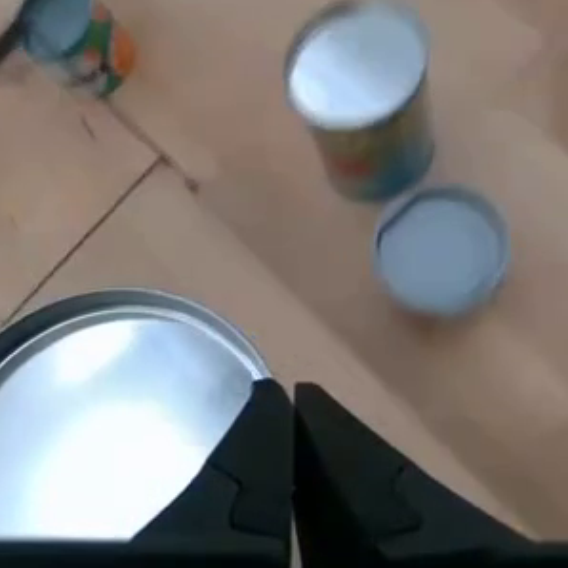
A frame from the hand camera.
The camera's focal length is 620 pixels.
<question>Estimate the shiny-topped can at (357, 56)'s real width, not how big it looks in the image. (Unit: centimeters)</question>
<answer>about 6.3cm</answer>
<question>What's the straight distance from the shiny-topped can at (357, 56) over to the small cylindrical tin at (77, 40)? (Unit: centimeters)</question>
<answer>about 20.6cm</answer>
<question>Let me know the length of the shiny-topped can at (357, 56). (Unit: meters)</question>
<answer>about 0.107m</answer>
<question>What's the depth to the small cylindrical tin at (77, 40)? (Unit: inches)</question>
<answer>about 15.9in</answer>
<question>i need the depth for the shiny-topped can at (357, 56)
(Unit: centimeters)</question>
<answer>about 28.8cm</answer>
